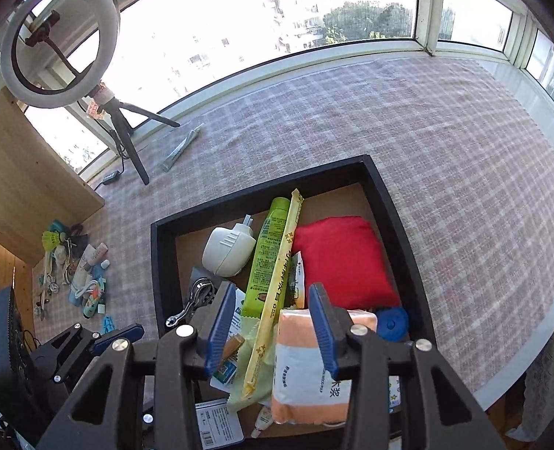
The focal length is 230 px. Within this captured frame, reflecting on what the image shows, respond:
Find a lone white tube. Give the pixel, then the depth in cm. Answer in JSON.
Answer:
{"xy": [180, 149], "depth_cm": 39.8}

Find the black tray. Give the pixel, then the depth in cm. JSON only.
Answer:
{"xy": [160, 278], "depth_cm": 27.1}

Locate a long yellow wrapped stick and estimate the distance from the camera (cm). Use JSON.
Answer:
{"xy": [276, 297], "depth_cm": 22.4}

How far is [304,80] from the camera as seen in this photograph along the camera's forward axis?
0.414 metres

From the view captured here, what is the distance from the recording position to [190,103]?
441 millimetres

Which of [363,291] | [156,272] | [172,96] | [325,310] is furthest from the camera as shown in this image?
[172,96]

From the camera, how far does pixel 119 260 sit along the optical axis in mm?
353

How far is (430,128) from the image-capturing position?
1.037 feet

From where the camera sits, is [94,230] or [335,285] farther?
[94,230]

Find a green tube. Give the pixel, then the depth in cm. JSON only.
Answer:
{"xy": [267, 263], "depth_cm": 25.6}

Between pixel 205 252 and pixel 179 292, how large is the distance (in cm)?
10.0

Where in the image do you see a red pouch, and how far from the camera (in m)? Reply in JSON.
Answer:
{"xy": [344, 260], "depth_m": 0.232}

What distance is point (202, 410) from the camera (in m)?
0.192

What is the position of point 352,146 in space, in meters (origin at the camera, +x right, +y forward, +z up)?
(0.121, 0.332, 0.126)

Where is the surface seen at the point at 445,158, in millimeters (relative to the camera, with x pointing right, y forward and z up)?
(283, 291, 112)

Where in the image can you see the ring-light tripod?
[127, 139]

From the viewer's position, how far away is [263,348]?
19.8 cm

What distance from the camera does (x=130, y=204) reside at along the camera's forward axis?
1.293ft

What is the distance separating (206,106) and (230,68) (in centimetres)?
10.9

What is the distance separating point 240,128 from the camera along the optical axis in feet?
1.292

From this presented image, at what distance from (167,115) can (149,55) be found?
6.34 inches

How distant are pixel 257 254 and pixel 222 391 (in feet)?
0.656
